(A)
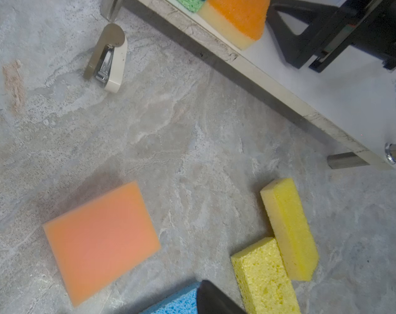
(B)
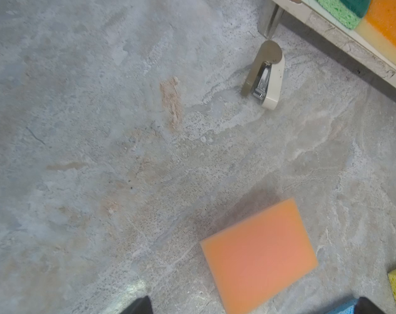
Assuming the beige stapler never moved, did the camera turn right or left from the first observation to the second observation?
Left.

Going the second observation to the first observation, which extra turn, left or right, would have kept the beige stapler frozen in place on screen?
Left.

